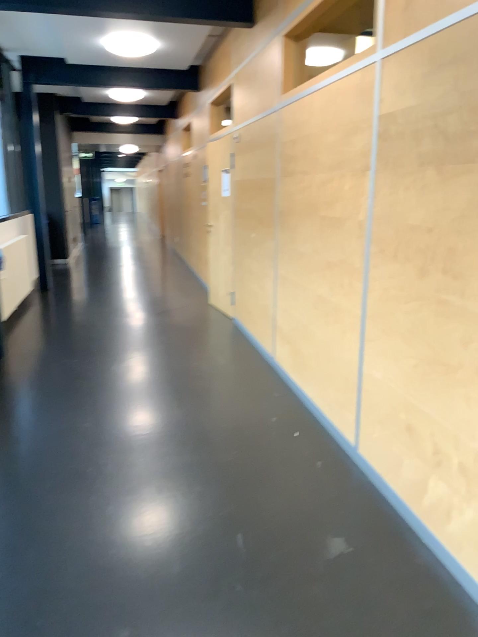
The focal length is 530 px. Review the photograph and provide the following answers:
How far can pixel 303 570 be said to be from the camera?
6.86 feet

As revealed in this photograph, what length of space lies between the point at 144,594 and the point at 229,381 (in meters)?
2.22

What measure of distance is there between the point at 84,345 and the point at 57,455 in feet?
6.82

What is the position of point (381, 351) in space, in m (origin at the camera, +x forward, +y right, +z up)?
(2.54, 0.69, -0.19)

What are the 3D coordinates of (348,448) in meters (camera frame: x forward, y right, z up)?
(2.97, 0.62, -0.77)

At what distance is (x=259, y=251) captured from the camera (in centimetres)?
438

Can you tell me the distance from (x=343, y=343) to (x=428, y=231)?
0.90 metres

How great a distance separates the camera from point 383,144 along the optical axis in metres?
2.38

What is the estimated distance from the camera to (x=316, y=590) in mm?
1986

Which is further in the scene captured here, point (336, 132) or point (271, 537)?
point (336, 132)

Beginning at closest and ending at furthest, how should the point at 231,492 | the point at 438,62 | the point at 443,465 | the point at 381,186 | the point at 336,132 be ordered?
the point at 438,62, the point at 443,465, the point at 381,186, the point at 231,492, the point at 336,132

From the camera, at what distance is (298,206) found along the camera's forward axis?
140 inches

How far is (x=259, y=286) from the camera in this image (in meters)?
4.44

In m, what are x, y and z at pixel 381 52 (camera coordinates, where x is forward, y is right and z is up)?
(2.26, 0.61, 1.11)

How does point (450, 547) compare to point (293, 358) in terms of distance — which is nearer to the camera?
point (450, 547)

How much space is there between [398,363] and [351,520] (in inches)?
29.4

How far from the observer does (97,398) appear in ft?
12.4

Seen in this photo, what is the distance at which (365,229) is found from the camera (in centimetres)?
255

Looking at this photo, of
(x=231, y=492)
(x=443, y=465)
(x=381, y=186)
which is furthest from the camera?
(x=231, y=492)

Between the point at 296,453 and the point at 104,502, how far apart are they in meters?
1.10

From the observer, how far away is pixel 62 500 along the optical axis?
256 centimetres

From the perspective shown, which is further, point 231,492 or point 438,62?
point 231,492

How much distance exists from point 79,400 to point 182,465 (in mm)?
1190
